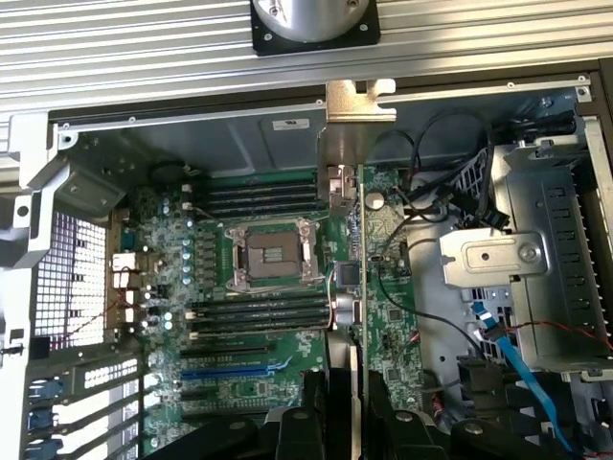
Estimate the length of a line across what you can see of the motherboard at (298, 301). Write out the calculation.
Physical span ≈ 28.4 cm
Edge pixels: (142, 320), (410, 288)
Apparent span = √((410 − 142)² + (320 − 288)²) = 270 px
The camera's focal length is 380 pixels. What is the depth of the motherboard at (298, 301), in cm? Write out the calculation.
Distance = focal length × physical span / apparent span = 380 × 28.4 / 270 = 40.0 cm
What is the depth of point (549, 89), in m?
0.266
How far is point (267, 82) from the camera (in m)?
0.467
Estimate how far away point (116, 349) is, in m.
0.360
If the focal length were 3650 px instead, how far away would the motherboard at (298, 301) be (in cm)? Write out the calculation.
Distance = focal length × physical span / apparent span = 3650 × 28.4 / 270 = 383.9 cm
